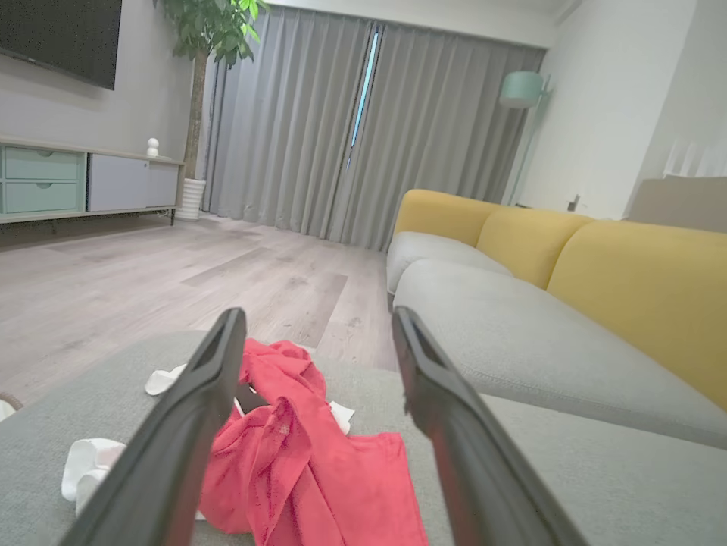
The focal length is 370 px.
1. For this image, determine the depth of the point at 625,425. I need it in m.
roughly 0.66 m
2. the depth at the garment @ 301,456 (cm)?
roughly 21 cm
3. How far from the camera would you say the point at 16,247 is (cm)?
roughly 154 cm
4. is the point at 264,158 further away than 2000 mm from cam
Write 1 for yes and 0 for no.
1
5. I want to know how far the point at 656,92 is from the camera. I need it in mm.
roughly 1788 mm
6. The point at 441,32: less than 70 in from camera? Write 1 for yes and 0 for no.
0
